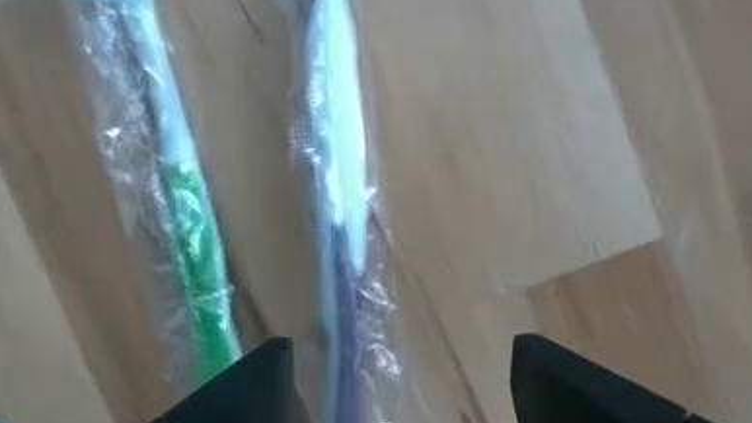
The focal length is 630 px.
<question>How far are the pincers' tips from the purple brush at x=334, y=151? (Unit: cm)</question>
<answer>Approximately 4.6 centimeters</answer>
